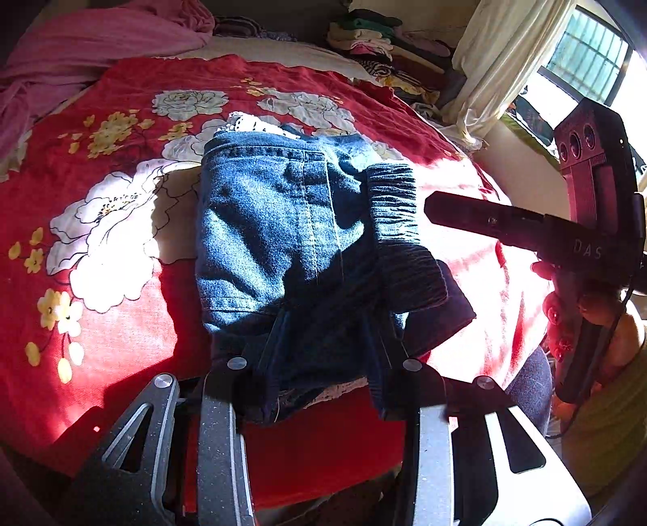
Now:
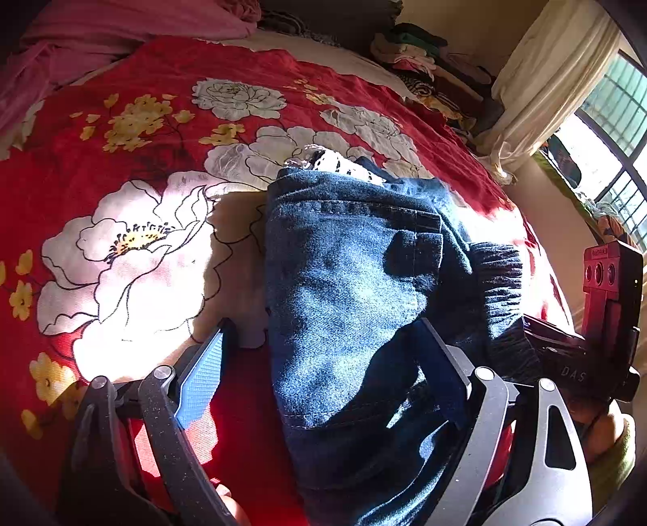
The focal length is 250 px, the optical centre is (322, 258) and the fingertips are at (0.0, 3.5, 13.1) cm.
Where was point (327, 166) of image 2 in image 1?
[245, 127]
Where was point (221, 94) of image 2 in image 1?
[175, 102]
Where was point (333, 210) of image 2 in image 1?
[238, 153]
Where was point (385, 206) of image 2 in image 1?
[278, 148]
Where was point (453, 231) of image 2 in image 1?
[341, 159]
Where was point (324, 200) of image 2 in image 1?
[233, 148]
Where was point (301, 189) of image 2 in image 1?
[220, 145]
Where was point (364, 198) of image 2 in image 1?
[261, 143]
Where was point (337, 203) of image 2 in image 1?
[241, 148]
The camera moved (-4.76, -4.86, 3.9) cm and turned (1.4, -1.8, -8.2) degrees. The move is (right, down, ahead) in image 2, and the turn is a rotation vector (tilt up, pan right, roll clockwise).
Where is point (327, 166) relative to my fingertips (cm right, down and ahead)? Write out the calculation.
Same point in image 1: (245, 127)
Lens distortion: too large to triangulate
Estimated depth ≈ 12.8 cm
Right of the camera ≈ 0.3 cm
Down from the camera ≈ -4.9 cm
From the fingertips = (right, down, depth) − fingertips = (0.3, -4.9, 12.8) − (0.0, 3.5, 13.1) = (0.3, -8.4, -0.3) cm
Between the fingers? no
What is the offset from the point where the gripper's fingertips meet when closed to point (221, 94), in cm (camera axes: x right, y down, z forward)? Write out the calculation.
Same point in image 1: (175, 102)
Lens distortion: too large to triangulate
Estimated depth ≈ 20.9 cm
Right of the camera ≈ -10.9 cm
Down from the camera ≈ -17.5 cm
From the fingertips = (right, down, depth) − fingertips = (-10.9, -17.5, 20.9) − (0.0, 3.5, 13.1) = (-10.9, -21.0, 7.8) cm
Between the fingers? no
